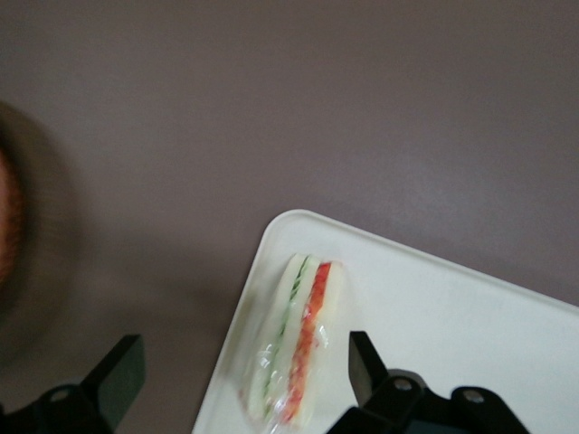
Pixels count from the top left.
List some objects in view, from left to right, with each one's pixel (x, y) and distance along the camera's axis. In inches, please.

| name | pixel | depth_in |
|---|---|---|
| brown round object | [12, 202] | 13.1 |
| wrapped sandwich | [279, 389] | 12.5 |
| white tray | [453, 325] | 12.7 |

